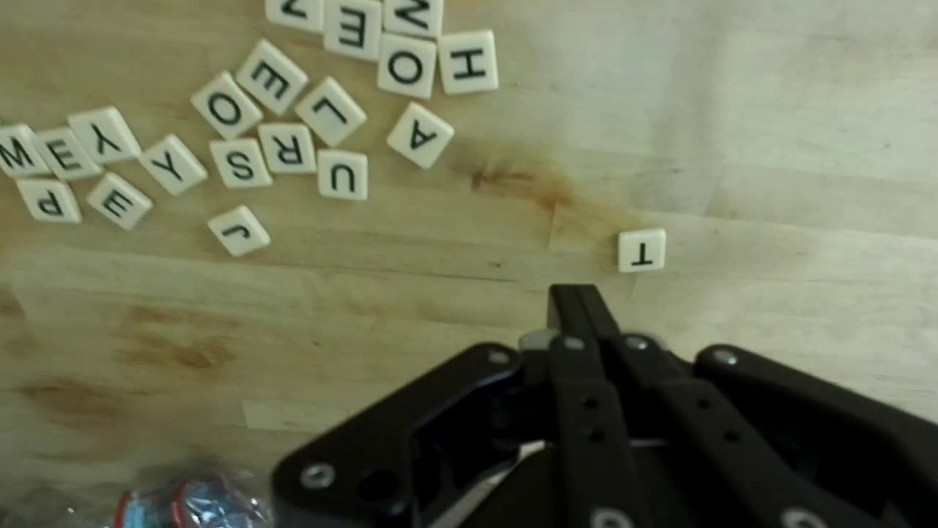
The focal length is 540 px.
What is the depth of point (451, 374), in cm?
11.3
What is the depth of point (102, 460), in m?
0.333
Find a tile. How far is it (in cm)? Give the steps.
Position in the image: (421, 136)
Endpoints: (398, 121), (443, 151)
Size in pixels = sqrt((443 - 398)^2 + (151 - 121)^2) = 54 px
Real size ≈ 1.9 cm
Distance = focal length * real size / size in pixels = 540 * 1.9 / 54 = 19.0 cm
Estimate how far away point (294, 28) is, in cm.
17.9
